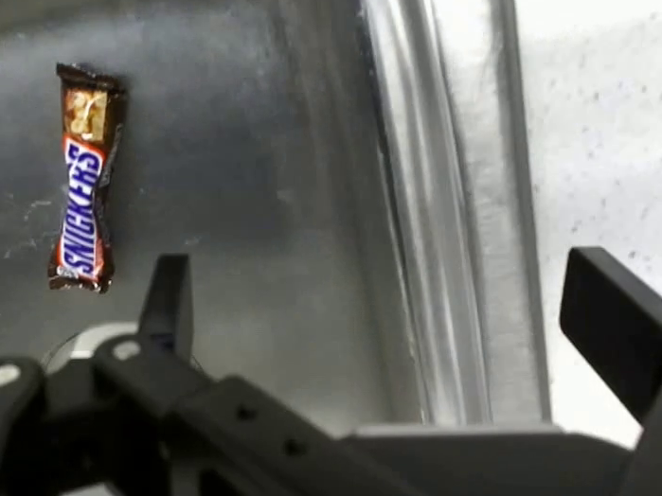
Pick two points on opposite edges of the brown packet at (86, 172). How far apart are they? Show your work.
Physical size: about 12.2 cm
Endpoints: (82, 288), (91, 72)
Size in pixels = sqrt((91 - 82)^2 + (288 - 72)^2) = 216 px
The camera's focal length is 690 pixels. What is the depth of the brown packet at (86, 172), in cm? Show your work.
Distance = focal length * physical size / size in pixels = 690 * 12.2 / 216 = 39.0 cm
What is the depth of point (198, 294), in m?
0.43
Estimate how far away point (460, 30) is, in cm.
24.4
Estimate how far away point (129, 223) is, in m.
0.41
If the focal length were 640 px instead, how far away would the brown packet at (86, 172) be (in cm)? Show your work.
Distance = focal length * physical size / size in pixels = 640 * 12.2 / 216 = 36.1 cm
